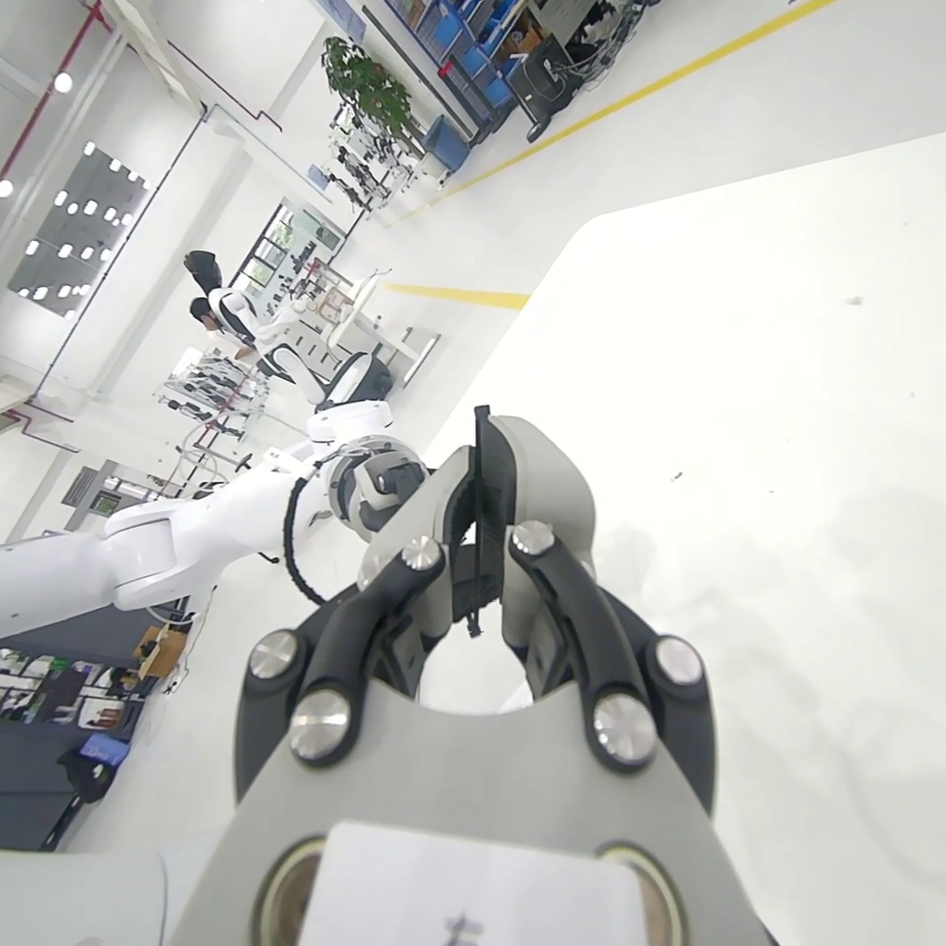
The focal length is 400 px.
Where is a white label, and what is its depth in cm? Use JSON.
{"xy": [388, 885], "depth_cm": 4.6}
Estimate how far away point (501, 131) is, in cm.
427.3
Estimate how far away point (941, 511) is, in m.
0.251
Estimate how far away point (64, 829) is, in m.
3.444
